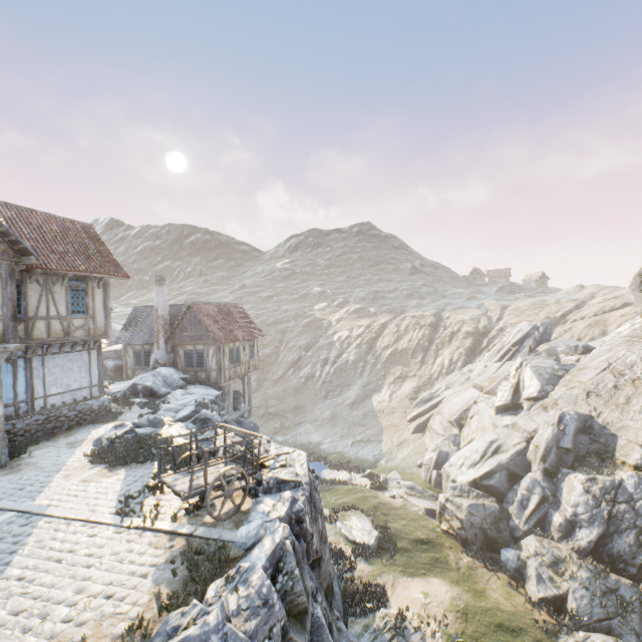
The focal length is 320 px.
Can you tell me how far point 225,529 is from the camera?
722 centimetres

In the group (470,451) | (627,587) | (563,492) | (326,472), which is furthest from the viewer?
(326,472)

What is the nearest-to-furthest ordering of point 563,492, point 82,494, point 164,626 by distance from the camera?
point 164,626, point 82,494, point 563,492

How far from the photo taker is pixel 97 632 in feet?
16.1

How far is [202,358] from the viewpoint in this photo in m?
23.5

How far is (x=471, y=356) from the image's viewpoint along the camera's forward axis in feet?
147

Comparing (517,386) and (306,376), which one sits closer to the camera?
(517,386)

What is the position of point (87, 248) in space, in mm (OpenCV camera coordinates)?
(-11563, -3606, 15914)

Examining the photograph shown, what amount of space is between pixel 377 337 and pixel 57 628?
178 feet

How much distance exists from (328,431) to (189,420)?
80.9 ft

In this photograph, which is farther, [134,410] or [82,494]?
[134,410]

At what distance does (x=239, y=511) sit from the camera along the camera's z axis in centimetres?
788

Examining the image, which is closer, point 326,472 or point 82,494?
point 82,494

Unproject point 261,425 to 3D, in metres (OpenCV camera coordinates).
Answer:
(-7.25, 12.74, 39.00)

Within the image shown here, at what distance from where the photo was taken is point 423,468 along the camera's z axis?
1071 inches

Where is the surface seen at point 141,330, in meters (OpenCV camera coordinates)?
(-14.42, 0.77, 25.84)

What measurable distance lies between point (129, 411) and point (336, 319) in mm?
52849

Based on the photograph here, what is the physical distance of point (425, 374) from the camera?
144 ft

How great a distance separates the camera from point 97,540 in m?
7.00

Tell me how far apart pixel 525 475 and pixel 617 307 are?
3622 centimetres

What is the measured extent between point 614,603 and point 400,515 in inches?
413

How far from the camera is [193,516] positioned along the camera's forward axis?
7742 mm

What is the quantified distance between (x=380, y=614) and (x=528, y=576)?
25.4 feet
